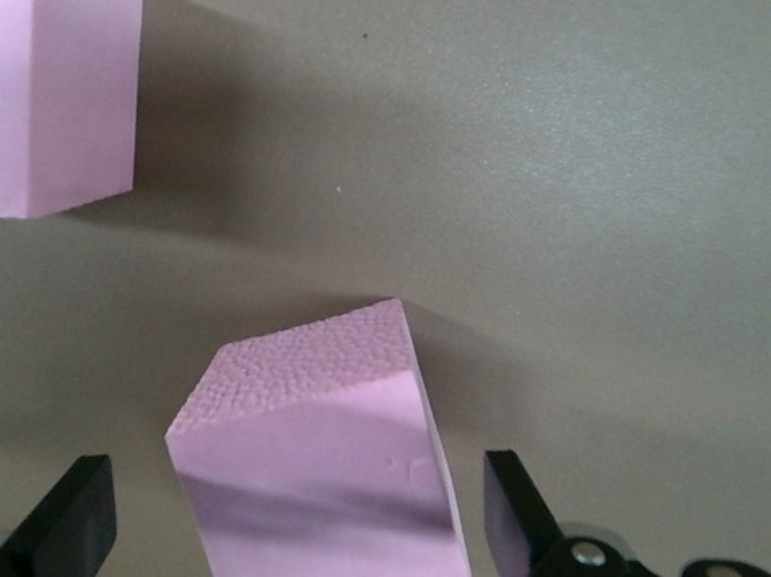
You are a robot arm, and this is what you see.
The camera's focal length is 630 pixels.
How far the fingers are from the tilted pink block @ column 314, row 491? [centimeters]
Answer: 2.3
